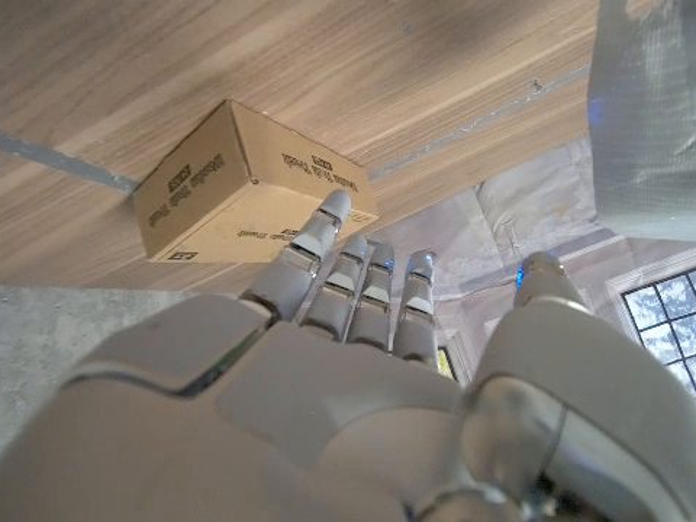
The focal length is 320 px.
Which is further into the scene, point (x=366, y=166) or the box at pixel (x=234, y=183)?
Of the two, point (x=366, y=166) and the box at pixel (x=234, y=183), the farther is point (x=366, y=166).
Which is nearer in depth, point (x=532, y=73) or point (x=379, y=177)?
In the comparison between point (x=532, y=73) and point (x=379, y=177), the closer to the camera is point (x=532, y=73).
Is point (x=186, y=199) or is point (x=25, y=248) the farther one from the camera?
Seen from the camera, of point (x=186, y=199) and point (x=25, y=248) the further one is point (x=25, y=248).
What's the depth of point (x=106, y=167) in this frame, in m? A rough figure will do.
Point (x=106, y=167) sits 0.29 metres from the camera.
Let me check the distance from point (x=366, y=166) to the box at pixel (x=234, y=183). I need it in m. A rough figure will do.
A straight line from point (x=366, y=166) to the box at pixel (x=234, y=183) would be 0.21 metres long.
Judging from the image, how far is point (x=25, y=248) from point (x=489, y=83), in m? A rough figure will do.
The Euclidean distance from point (x=25, y=248) to point (x=489, y=83) measures 0.50 metres.
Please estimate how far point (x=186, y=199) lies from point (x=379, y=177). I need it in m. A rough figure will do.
The direct distance between point (x=186, y=199) and point (x=379, y=177) works out to 0.27 metres.
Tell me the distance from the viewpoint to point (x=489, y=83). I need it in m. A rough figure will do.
Along the camera's viewing axis, point (x=489, y=83) is 0.34 metres out.
